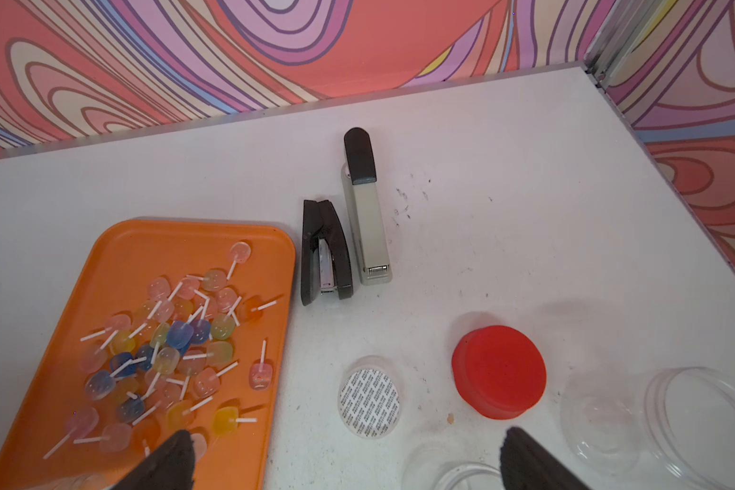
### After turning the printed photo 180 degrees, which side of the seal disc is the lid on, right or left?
left

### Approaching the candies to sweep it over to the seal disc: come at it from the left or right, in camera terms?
left

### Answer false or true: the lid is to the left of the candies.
false

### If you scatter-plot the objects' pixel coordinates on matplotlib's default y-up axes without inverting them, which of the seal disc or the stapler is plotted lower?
the stapler

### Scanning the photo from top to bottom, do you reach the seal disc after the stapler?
yes

